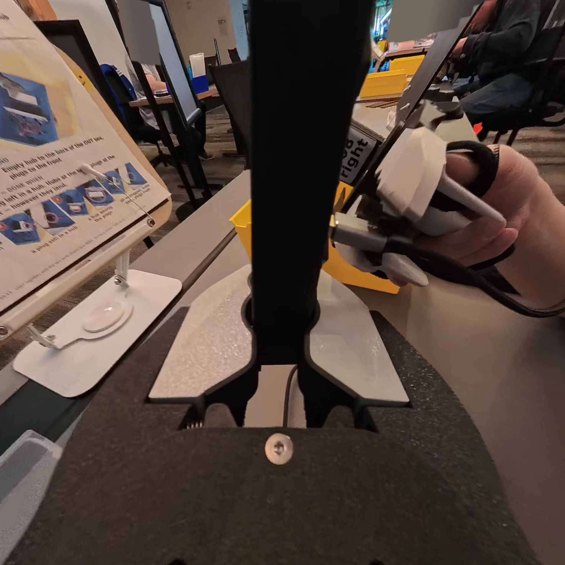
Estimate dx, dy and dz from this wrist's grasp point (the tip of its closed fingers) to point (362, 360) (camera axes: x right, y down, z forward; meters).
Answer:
(0.026, 0.033, -0.070)

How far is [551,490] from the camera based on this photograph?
0.203 meters

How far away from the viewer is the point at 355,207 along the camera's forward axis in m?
0.150

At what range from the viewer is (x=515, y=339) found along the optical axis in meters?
0.300

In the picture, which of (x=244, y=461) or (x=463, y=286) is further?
(x=463, y=286)

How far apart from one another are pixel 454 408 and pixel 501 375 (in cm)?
30.4

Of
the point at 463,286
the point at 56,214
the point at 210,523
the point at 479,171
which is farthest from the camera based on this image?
the point at 463,286

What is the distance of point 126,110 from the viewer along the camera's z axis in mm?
2588

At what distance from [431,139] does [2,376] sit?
1.845 ft

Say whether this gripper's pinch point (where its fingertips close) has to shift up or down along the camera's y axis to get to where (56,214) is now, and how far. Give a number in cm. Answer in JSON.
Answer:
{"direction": "up", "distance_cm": 6.6}

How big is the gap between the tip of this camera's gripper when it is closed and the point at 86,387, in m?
0.341

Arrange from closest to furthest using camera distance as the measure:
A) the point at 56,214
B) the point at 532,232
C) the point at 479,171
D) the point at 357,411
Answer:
1. the point at 357,411
2. the point at 479,171
3. the point at 532,232
4. the point at 56,214

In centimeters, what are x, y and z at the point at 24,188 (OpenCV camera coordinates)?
(-26.7, -9.7, 24.5)

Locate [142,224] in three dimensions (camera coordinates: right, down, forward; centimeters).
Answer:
(-19.1, -7.8, 32.3)

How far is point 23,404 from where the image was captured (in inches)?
12.13

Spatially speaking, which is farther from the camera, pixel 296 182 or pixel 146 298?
pixel 146 298

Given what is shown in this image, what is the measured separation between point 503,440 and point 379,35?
19.219 feet

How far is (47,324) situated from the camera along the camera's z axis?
1405mm

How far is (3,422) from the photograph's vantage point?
0.967ft

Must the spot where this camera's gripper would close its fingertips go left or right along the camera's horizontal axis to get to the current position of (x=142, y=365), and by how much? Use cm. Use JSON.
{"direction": "left", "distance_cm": 4.1}

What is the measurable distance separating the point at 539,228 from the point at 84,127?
49.3 centimetres

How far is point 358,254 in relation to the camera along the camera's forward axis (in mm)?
119

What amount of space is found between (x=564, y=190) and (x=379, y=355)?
2770 mm

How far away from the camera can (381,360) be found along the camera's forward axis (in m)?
0.073

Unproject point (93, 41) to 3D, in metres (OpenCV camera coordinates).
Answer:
(-2.825, -3.603, 3.542)

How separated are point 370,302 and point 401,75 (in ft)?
6.063

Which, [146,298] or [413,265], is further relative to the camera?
[146,298]
